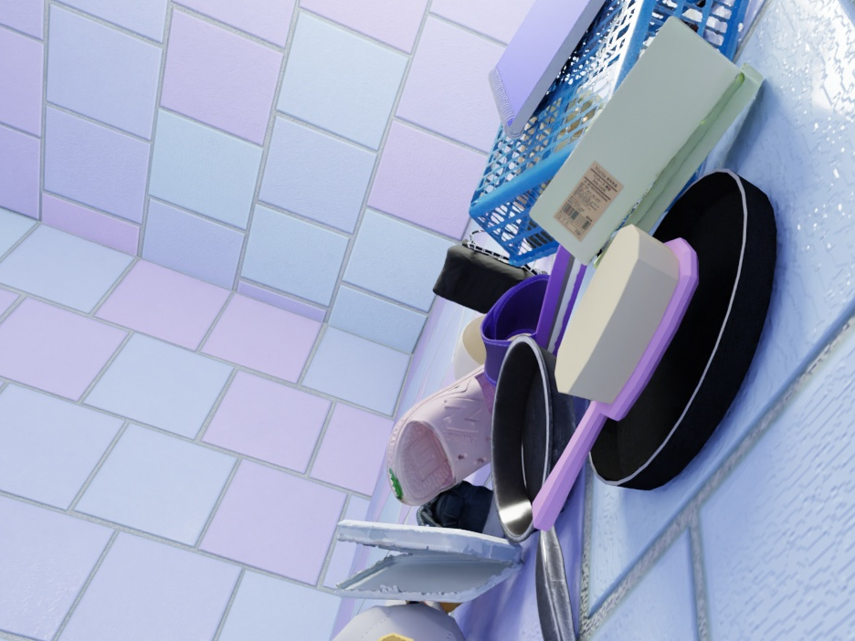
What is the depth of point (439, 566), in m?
0.786
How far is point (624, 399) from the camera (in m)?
0.549
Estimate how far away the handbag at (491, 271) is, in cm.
114.9
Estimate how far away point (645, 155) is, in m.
0.608
